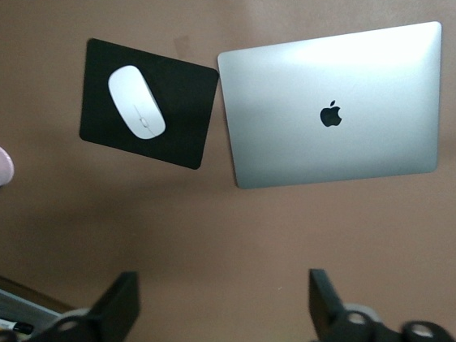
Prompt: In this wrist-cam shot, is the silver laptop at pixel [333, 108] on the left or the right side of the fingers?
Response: right

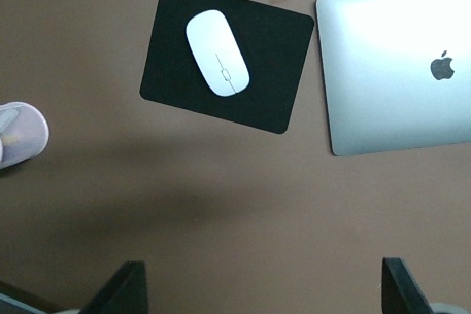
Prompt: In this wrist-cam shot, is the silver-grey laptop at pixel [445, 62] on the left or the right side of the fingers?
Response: right

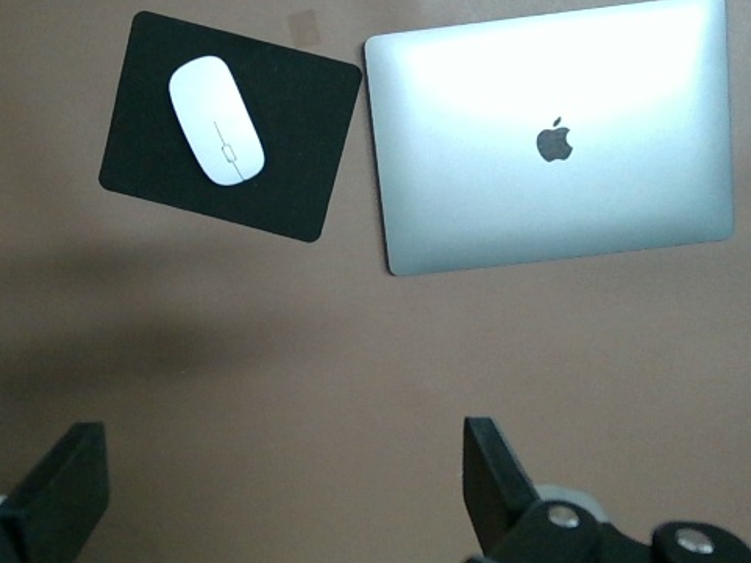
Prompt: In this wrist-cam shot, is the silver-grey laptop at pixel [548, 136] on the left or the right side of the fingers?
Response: right

